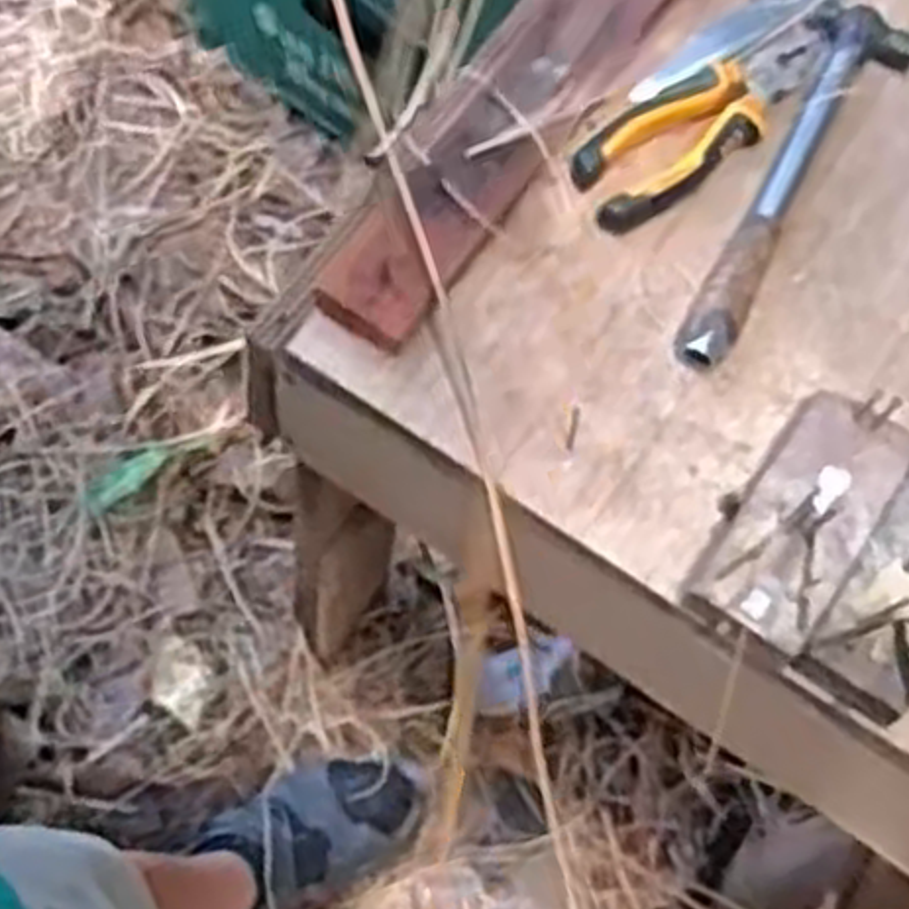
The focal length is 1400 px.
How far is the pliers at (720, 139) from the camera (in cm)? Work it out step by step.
Opposite edges: (588, 174), (826, 34)
Physical size across the line of sight ~ 14.2 cm
Apparent size = sqrt((826 - 588)**2 + (174 - 34)**2) = 276 px
Distance = focal length * physical size / apparent size = 1400 * 14.2 / 276 = 72.0 cm
